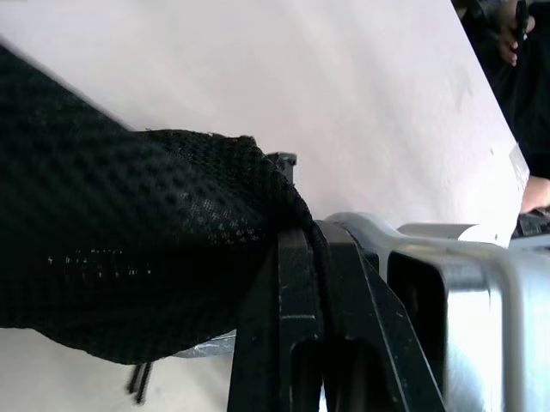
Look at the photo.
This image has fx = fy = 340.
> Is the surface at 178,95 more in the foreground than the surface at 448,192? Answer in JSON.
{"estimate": true}
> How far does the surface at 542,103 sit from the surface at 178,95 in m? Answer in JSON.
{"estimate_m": 1.026}
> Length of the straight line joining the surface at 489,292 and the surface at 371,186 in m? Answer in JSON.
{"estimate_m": 0.206}
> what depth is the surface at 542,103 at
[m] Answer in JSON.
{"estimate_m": 0.863}
